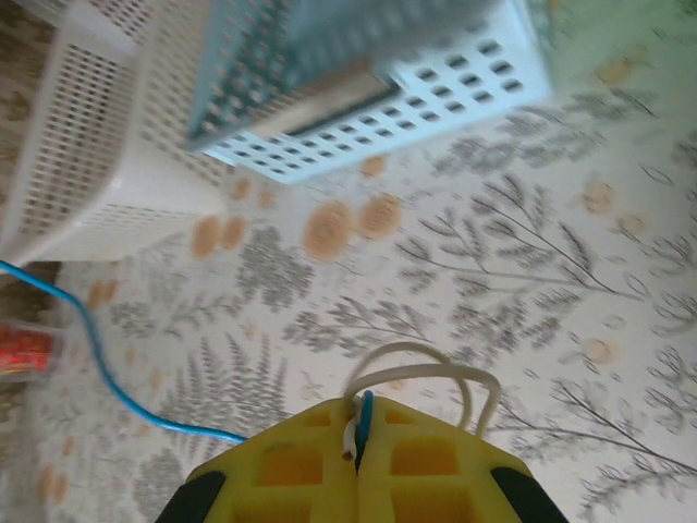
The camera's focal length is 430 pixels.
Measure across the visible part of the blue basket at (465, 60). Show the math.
True span ≈ 21.3 cm
Edge pixels: (196, 91), (550, 91)
Span in pixels = 550 - 196 = 354 px
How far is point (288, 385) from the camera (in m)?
0.272
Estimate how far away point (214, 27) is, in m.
0.292
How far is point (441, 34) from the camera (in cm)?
16.1
